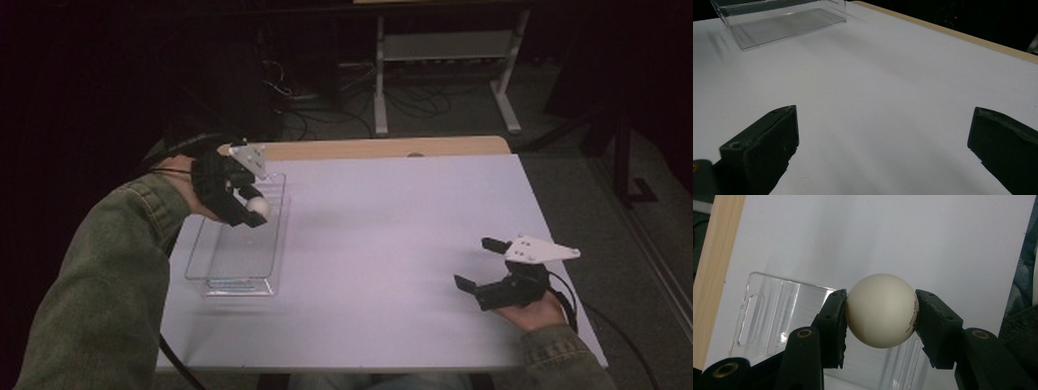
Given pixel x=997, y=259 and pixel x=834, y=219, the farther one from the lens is pixel x=834, y=219.
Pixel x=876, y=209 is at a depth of three hundred fourteen millimetres.
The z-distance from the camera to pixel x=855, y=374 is three hundred thirteen millimetres.
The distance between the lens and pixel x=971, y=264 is two hundred eighty-eight millimetres.
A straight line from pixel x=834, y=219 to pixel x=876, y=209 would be eighty millimetres long.
